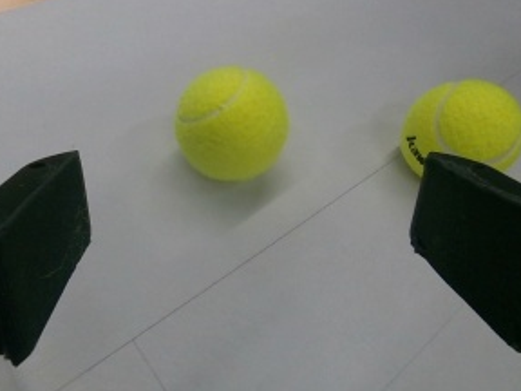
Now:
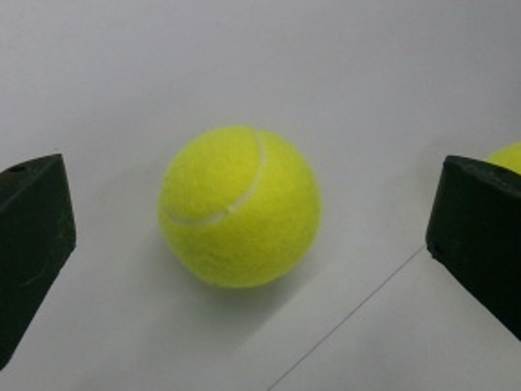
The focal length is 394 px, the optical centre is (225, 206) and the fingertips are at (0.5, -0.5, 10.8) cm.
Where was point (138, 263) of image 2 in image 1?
[158, 175]
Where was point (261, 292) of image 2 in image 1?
[250, 191]
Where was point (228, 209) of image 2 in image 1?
[222, 106]
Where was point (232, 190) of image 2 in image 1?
[225, 95]
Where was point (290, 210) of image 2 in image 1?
[264, 110]
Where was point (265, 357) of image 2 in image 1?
[251, 235]
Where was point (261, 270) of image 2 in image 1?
[246, 154]
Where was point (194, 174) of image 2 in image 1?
[200, 89]
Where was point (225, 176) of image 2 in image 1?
[220, 88]
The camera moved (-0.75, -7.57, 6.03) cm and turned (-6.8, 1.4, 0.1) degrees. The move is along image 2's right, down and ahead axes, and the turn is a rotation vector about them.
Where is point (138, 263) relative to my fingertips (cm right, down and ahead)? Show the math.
Match in image 1: (158, 175)
Lens distortion: small
Corrected for the turn = (158, 175) rotated by (6.8, -1.4, -0.1) degrees = (147, 127)
Disparity in y = 127 − 263 = -136 px
Pixels from centre = 127 − 206 = -79 px
Depth = (focal length × move down − pixels from centre × move ahead) / disparity = (394 × (-7.57) − (-79) × 6.03) / (-136) = (-2982.58 − (-476.37)) / (-136) = -2506.21 / (-136) = 18.4 cm
Right of the camera = (x − centre x) × depth / focal length = (138 − 225) × 18.4 / 394 = -4.1 cm
Down from the camera = (y − centre y) × depth / focal length = (263 − 206) × 18.4 / 394 = 2.7 cm
From the fingertips = (right, down, depth) − fingertips = (-4.1, 2.7, 18.4) − (0.5, -0.5, 10.8) = (-4.6, 3.2, 7.6) cm
Would closing now pinch that exact spot? no
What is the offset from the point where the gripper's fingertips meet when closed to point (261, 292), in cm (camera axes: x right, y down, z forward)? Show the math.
Match in image 1: (250, 191)
Lens distortion: small
Corrected for the turn = (250, 191) rotated by (6.8, -1.4, -0.1) degrees = (241, 144)
Disparity in y = 144 − 292 = -148 px
Pixels from centre = 144 − 206 = -62 px
Depth = (focal length × move down − pixels from centre × move ahead) / disparity = (394 × (-7.57) − (-62) × 6.03) / (-148) = (-2982.58 − (-373.86)) / (-148) = -2608.72 / (-148) = 17.6 cm
Right of the camera = (x − centre x) × depth / focal length = (261 − 225) × 17.6 / 394 = 1.6 cm
Down from the camera = (y − centre y) × depth / focal length = (292 − 206) × 17.6 / 394 = 3.8 cm
From the fingertips = (right, down, depth) − fingertips = (1.6, 3.8, 17.6) − (0.5, -0.5, 10.8) = (1.1, 4.3, 6.8) cm
Would closing now pinch that exact spot? no
